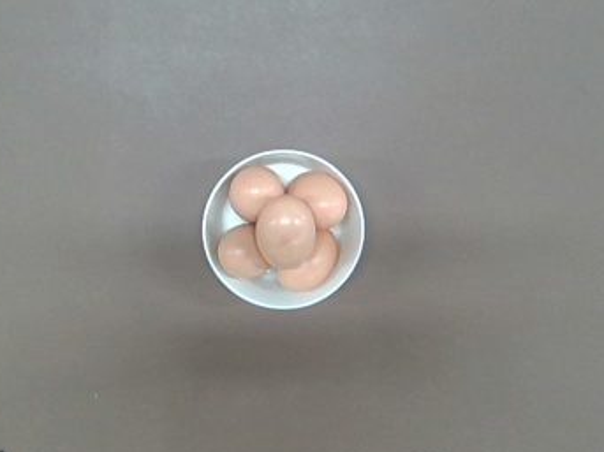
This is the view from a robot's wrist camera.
Q1. Is the egg at x=284, y=226 less likely than the bowl at x=287, y=164 to fit entirely within the robot hand?
A1. no

Q2. If held right in front of the wrist camera, which would block more of the view, the bowl at x=287, y=164 or the egg at x=284, y=226?
A2. the bowl

